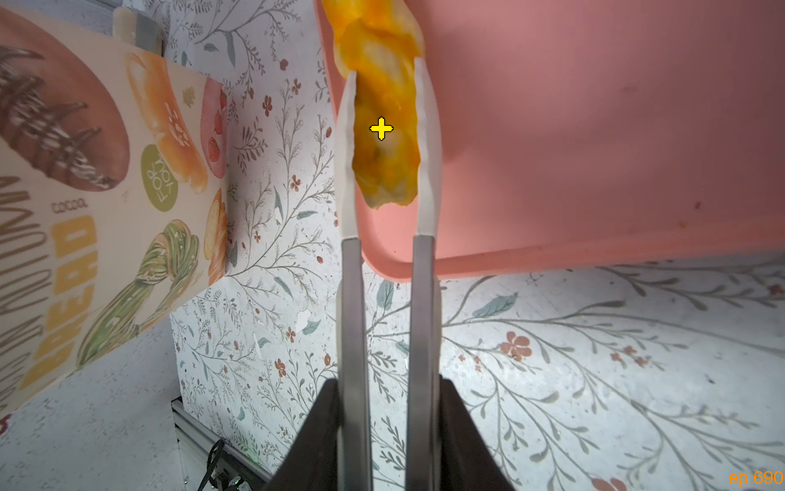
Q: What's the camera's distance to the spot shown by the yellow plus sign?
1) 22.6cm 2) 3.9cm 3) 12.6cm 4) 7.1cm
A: 3) 12.6cm
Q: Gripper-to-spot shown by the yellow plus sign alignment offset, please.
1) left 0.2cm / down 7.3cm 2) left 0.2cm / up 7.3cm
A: 2) left 0.2cm / up 7.3cm
